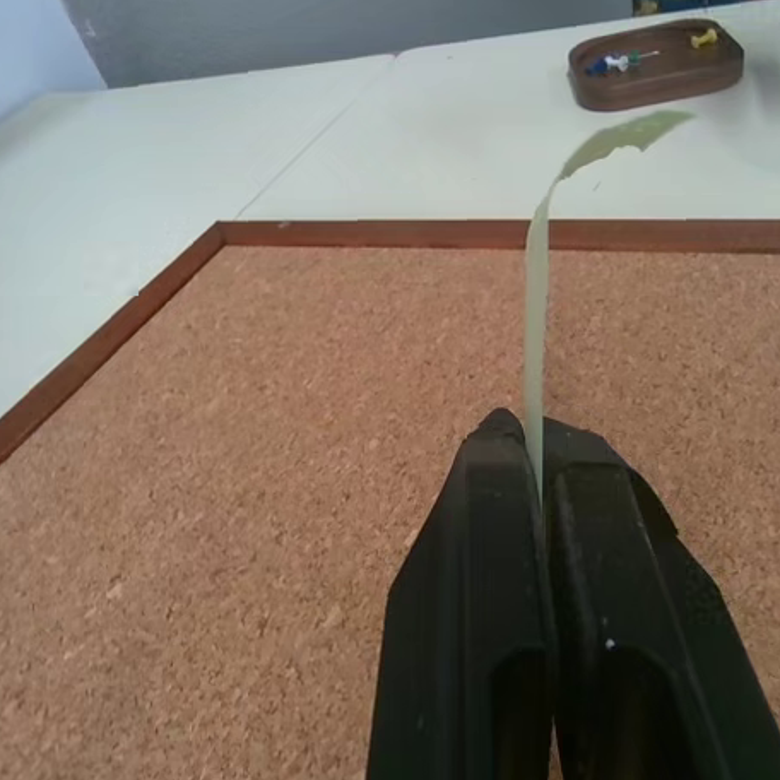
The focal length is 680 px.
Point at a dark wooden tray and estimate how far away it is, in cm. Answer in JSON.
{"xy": [685, 70], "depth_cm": 34.2}
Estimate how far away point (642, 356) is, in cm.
19.5
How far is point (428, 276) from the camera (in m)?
0.249
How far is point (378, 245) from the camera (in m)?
0.275
